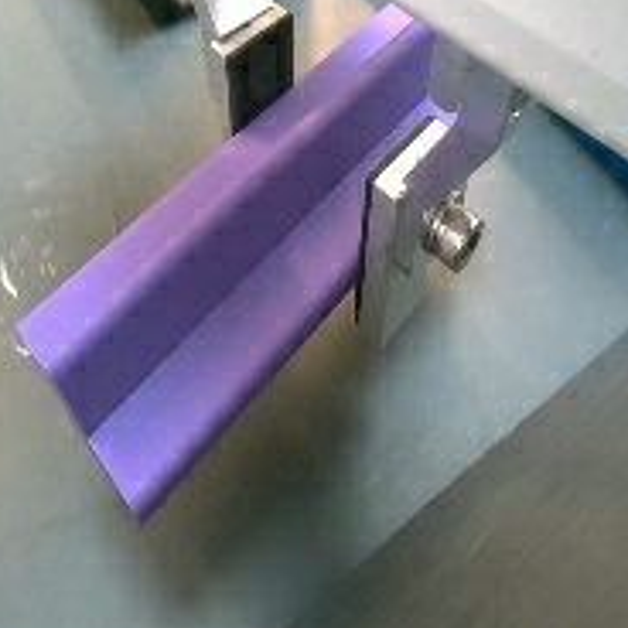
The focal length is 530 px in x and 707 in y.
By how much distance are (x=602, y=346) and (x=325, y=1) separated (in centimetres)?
17.8

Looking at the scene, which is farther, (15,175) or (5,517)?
(15,175)

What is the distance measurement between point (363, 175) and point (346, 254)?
0.024 m

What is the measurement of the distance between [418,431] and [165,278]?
0.092 m

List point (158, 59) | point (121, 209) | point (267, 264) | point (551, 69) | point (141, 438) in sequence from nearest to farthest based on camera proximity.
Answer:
point (551, 69), point (141, 438), point (267, 264), point (121, 209), point (158, 59)

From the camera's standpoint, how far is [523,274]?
0.201 meters

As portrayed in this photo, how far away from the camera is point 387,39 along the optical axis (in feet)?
0.515

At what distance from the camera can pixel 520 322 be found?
0.191m

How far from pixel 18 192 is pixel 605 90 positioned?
0.206m

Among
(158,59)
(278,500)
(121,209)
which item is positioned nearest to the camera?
(278,500)

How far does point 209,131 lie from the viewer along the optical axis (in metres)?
0.226

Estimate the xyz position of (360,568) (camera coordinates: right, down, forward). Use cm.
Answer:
(1.3, 5.4, 15.0)

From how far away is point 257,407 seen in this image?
17.1 cm

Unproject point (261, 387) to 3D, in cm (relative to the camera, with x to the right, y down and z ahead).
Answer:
(-1.2, 1.3, 12.2)

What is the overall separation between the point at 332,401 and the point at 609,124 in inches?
4.63

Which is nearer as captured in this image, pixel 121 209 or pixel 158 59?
pixel 121 209

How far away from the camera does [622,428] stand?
0.461 feet

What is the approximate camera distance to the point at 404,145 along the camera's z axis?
0.117m

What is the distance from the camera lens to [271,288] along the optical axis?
0.132m

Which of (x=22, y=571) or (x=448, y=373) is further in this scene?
(x=448, y=373)

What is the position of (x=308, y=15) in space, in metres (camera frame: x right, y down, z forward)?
(-0.003, -0.110, 0.266)

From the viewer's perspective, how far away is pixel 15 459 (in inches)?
6.22

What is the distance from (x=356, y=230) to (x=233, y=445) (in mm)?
64
